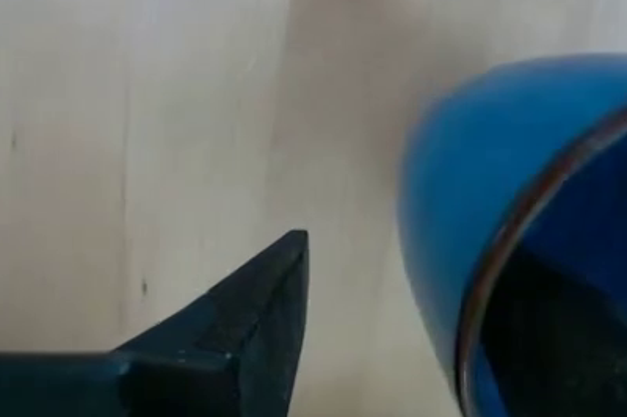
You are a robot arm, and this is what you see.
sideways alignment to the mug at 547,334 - 20 mm to the right
